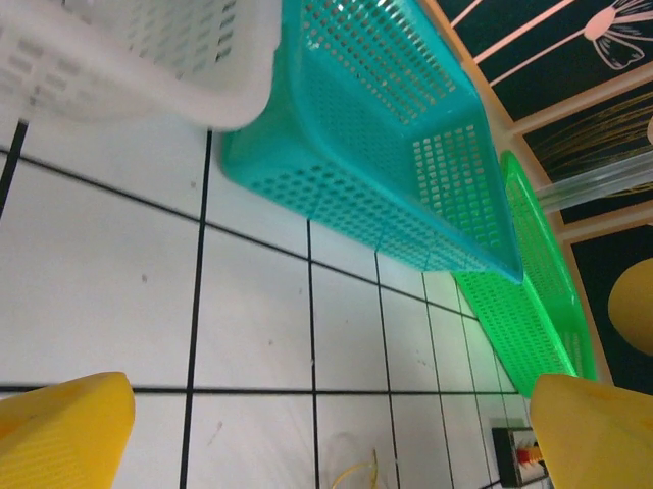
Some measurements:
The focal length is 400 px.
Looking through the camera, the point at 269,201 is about 30.6 centimetres away.
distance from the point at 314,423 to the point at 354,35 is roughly 36.5 centimetres
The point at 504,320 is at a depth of 53.4 centimetres.
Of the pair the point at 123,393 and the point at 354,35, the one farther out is the point at 354,35.
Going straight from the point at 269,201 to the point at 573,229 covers 73.9 centimetres.
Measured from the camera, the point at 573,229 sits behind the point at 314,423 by 53.0 centimetres.
